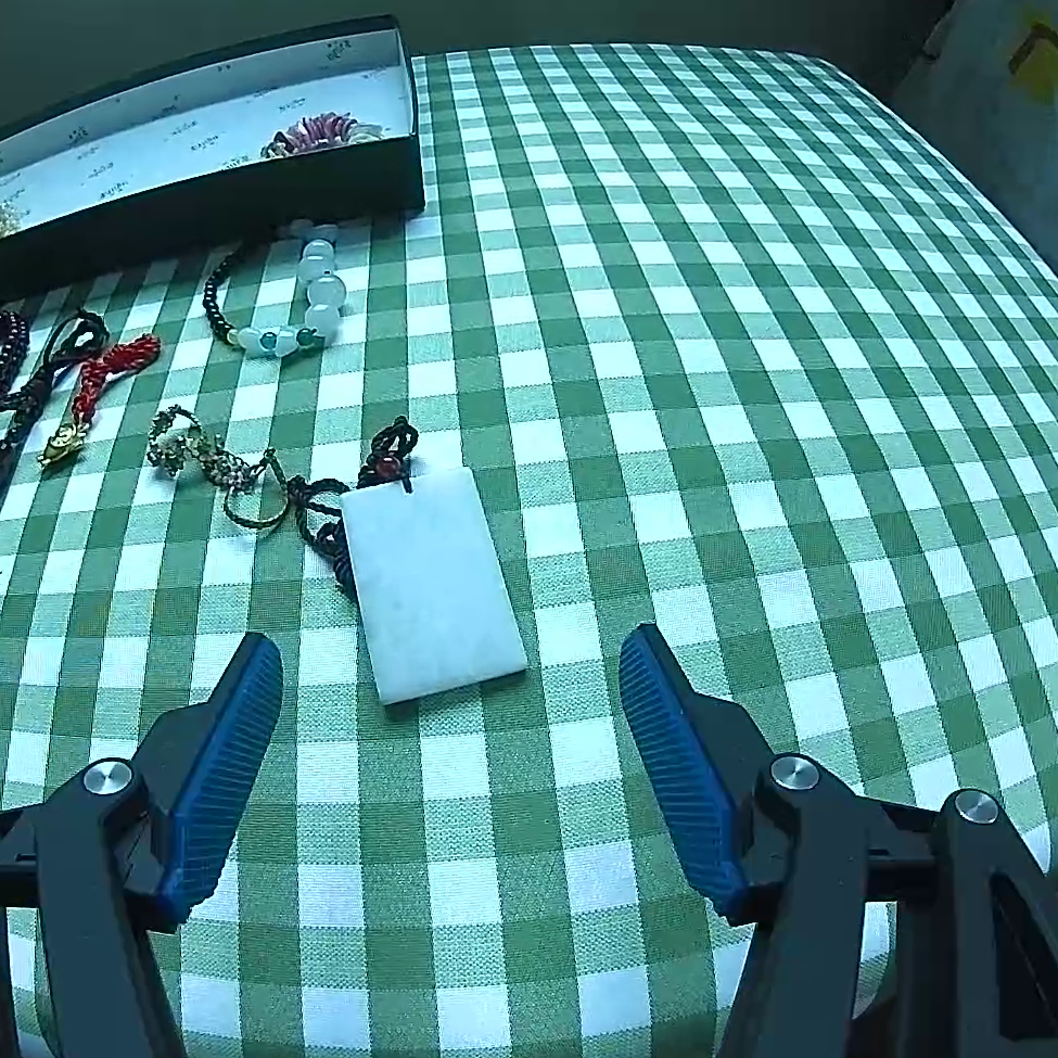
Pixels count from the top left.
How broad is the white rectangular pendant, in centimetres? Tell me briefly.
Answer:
Probably around 3.4 cm.
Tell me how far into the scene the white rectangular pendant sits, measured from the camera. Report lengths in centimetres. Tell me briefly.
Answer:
Around 15.3 cm.
